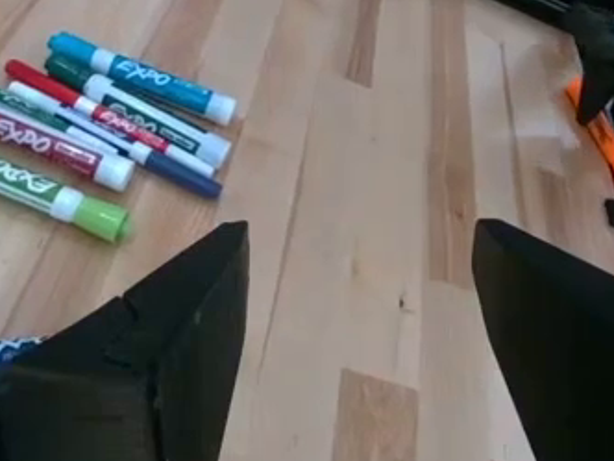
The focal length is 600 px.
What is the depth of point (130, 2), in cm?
43.4
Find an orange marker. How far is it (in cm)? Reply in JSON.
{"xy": [601, 132], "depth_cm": 54.0}
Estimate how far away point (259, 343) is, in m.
0.31
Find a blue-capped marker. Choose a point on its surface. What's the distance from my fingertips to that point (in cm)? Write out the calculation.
Where the fingertips would meet: pixel (368, 251), depth ≈ 11.0 cm
Blue-capped marker: pixel (126, 69), depth ≈ 37.2 cm
Forward = object depth - fingertip depth = 37.2 - 11.0 = 26.2 cm
Right of the fingertips ≈ -12.5 cm
Down from the fingertips ≈ -6.7 cm
Total distance = √(forward² + right² + down²) = √(26.2² + (-12.5)² + (-6.7)²) = 29.8 cm
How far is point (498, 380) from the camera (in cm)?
35.0
